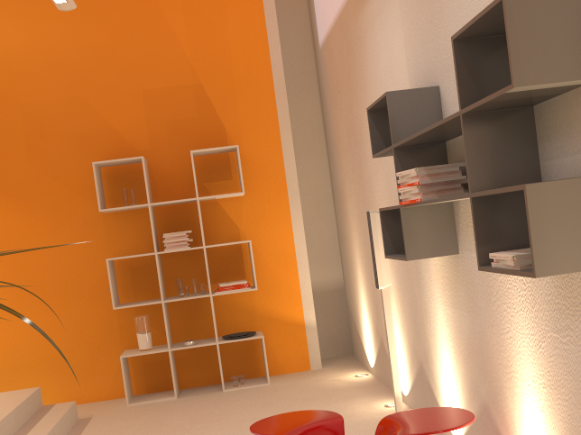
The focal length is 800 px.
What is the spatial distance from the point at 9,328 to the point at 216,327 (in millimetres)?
1750

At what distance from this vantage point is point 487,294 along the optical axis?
3401 millimetres

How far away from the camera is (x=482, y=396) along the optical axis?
3637 millimetres

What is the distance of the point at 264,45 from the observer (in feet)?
23.1

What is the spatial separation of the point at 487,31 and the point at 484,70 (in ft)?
0.43

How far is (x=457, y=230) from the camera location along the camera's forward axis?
372cm

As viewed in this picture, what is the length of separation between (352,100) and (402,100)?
2200 millimetres

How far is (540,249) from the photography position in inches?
87.1

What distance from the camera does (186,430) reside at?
17.6 ft

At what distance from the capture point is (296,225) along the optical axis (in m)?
7.02

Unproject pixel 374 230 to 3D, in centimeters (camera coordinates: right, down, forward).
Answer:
(48, 7, 451)

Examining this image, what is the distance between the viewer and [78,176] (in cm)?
686

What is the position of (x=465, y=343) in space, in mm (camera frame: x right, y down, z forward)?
(841, 605, 3795)

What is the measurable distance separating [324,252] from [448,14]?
4.24 m

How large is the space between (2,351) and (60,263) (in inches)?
35.3

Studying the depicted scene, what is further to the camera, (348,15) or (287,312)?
(287,312)

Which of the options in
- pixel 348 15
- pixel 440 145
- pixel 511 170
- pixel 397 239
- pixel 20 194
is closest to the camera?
pixel 511 170

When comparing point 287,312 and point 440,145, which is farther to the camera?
point 287,312

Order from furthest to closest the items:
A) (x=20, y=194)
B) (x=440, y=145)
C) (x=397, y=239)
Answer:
(x=20, y=194)
(x=397, y=239)
(x=440, y=145)

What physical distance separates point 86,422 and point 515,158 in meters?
4.42

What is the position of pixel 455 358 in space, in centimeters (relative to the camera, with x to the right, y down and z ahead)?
(84, 72, 401)

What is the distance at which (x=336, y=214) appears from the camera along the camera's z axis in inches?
288
